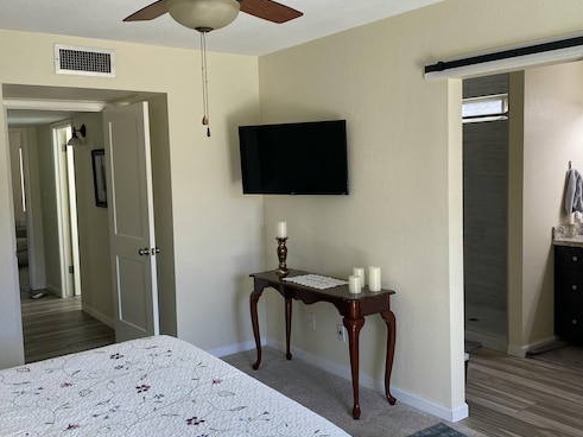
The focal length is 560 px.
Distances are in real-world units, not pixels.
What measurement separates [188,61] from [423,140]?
201cm

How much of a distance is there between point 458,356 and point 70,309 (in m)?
4.72

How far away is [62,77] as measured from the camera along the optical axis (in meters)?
3.83

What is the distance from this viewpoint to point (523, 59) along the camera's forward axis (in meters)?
2.69

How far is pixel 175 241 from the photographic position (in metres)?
4.35

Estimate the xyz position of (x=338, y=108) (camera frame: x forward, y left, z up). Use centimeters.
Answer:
(391, -33, 77)

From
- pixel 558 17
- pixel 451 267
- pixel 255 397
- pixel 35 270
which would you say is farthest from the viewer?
pixel 35 270

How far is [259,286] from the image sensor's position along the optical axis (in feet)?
13.7

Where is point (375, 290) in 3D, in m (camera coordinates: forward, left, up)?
(3.51, -0.53, -0.45)

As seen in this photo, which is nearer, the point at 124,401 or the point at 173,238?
the point at 124,401

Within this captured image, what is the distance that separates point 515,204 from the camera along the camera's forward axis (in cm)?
419

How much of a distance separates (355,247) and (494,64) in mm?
1571

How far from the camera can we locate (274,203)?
4.64 metres

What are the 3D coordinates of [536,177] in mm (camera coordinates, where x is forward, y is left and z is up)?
(4199, -1864, 312)

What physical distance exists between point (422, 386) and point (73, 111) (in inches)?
136

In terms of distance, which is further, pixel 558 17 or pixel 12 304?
pixel 12 304

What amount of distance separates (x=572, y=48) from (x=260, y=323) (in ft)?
10.7

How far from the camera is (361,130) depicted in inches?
146

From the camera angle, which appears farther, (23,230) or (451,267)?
(23,230)

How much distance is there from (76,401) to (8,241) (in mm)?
1975

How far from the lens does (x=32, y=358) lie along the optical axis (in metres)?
4.86

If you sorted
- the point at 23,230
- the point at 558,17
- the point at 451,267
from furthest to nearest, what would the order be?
the point at 23,230
the point at 451,267
the point at 558,17

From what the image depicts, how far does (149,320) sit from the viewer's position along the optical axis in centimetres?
422
